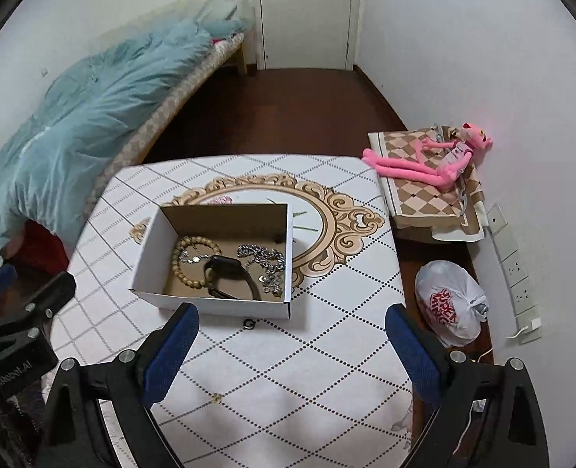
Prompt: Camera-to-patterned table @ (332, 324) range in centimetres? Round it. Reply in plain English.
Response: Approximately 27 cm.

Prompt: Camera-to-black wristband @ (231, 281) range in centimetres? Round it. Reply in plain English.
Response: Approximately 30 cm.

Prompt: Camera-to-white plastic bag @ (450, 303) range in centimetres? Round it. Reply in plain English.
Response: Approximately 51 cm.

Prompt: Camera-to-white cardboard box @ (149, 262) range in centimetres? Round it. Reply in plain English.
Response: Approximately 26 cm.

